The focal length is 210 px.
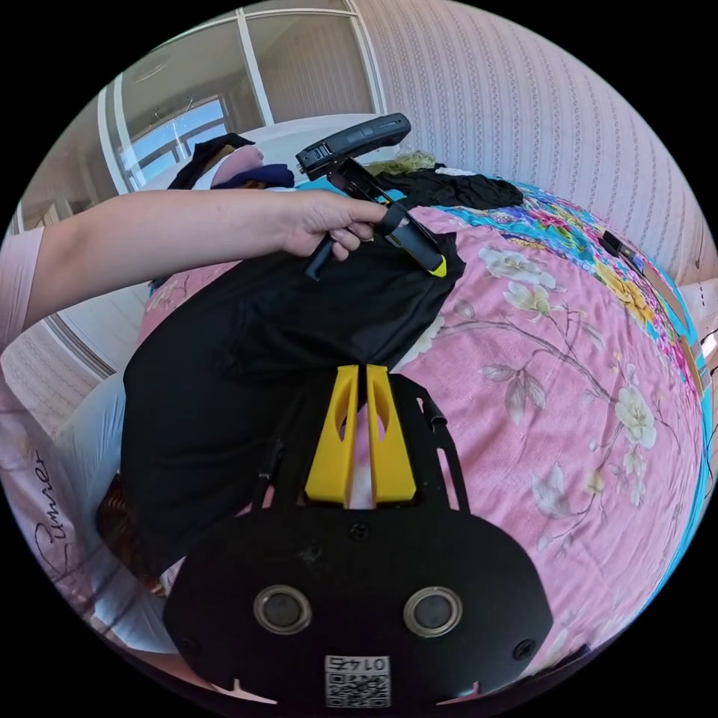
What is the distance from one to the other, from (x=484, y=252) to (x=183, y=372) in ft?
1.720

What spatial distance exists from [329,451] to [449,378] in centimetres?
15.6

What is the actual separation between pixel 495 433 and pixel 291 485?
0.556 ft

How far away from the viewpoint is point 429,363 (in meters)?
0.207

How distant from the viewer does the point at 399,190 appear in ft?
2.079

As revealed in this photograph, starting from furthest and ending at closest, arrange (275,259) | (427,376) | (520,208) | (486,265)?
(520,208), (275,259), (486,265), (427,376)

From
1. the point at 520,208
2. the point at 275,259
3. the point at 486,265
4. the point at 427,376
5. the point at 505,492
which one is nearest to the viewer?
the point at 505,492

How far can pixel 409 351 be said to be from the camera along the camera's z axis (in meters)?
0.220

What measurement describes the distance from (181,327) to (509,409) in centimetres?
51.1

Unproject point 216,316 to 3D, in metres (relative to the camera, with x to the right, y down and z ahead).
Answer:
(-0.254, -0.087, 0.313)

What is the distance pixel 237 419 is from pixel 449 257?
1.170ft

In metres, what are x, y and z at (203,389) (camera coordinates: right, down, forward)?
(-0.210, 0.030, 0.232)

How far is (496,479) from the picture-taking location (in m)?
0.134

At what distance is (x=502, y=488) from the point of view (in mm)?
129

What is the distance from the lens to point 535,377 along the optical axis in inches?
6.62

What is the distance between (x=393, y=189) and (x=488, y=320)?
771mm

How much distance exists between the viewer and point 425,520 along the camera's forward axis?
0.045 m

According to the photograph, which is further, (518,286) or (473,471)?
(518,286)

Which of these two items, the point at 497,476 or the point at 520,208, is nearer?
the point at 497,476

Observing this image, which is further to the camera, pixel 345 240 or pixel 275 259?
pixel 275 259

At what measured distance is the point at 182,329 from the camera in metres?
0.305

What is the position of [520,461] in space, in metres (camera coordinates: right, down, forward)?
(0.134, 0.080, 0.136)

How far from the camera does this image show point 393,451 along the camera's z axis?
0.071 m
